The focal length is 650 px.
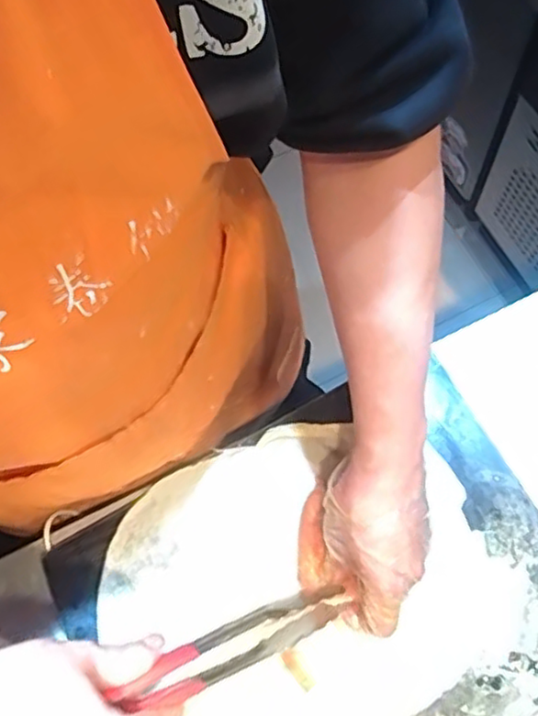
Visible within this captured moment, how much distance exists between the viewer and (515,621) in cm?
57.6

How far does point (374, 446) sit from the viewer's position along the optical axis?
0.47 metres

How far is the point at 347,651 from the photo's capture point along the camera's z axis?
1.863ft

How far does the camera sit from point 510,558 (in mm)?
587

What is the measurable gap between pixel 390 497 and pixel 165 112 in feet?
1.09

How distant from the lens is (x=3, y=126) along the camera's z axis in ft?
0.70

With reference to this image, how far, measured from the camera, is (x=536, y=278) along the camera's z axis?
1.23 metres

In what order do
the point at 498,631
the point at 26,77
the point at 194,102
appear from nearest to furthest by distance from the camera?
the point at 26,77
the point at 194,102
the point at 498,631

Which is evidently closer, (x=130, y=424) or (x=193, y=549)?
(x=130, y=424)

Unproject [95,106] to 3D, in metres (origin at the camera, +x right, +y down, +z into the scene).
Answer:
(-0.061, -0.090, 0.222)

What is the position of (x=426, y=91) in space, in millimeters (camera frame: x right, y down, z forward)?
(80, -136, 305)

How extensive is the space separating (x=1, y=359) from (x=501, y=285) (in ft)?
4.33

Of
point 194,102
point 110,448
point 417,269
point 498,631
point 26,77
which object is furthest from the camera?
point 498,631

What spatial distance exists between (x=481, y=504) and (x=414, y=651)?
5.04 inches

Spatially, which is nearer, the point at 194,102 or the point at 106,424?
the point at 194,102

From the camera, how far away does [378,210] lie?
0.39 metres

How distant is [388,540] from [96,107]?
374 mm

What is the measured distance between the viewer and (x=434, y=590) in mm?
587

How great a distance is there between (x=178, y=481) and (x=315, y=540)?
5.31 inches

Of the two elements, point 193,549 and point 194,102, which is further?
point 193,549

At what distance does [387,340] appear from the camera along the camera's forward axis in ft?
1.43

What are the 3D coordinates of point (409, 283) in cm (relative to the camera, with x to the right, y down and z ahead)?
(9.3, -5.1, 41.9)

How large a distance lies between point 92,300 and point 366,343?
0.20 metres
